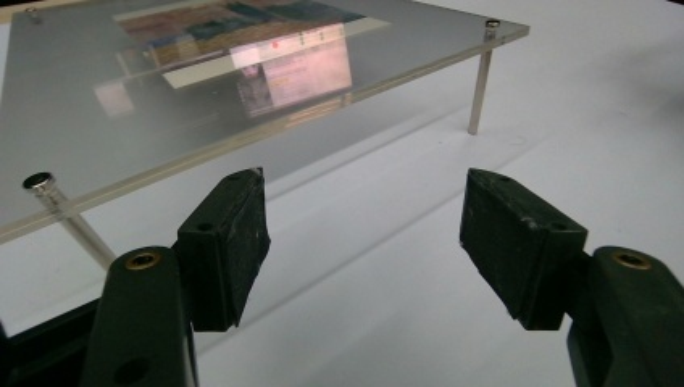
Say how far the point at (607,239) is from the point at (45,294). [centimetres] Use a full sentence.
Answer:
The straight-line distance between the point at (607,239) and the point at (45,294) is 27.7 cm.
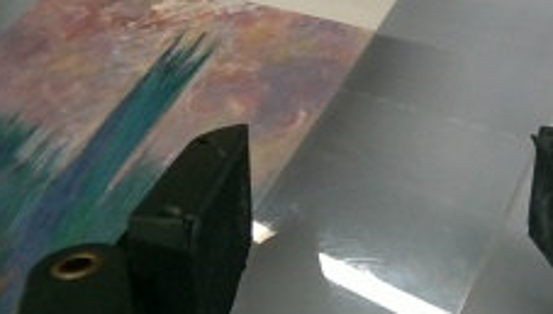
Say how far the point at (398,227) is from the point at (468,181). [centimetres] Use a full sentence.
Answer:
The straight-line distance between the point at (398,227) and the point at (468,181) is 2.2 cm.
